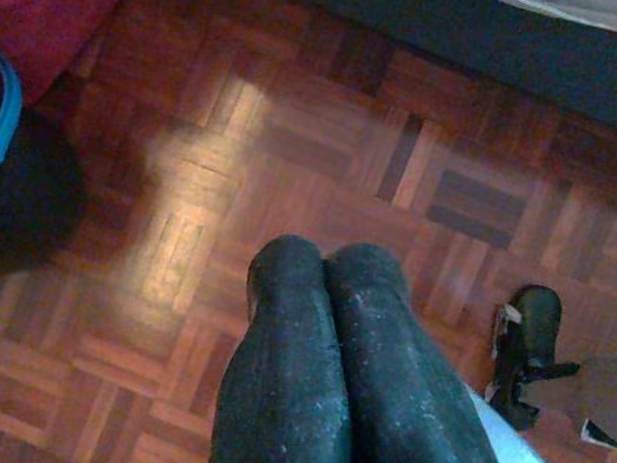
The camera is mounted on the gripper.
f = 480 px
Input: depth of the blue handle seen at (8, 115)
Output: Approximately 15.3 in.
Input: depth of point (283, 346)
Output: Approximately 2.5 in.
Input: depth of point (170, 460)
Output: Approximately 26.6 in.
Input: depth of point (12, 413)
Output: Approximately 26.3 in.
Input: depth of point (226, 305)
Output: Approximately 26.4 in.
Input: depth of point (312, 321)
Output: Approximately 2.7 in.
